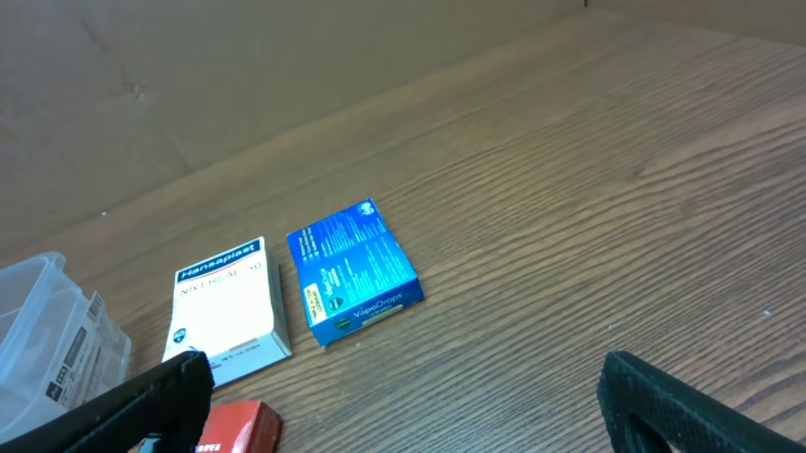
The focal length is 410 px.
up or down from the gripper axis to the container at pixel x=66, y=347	Down
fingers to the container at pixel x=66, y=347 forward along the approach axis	13.7 centimeters
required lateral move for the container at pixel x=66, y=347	Left
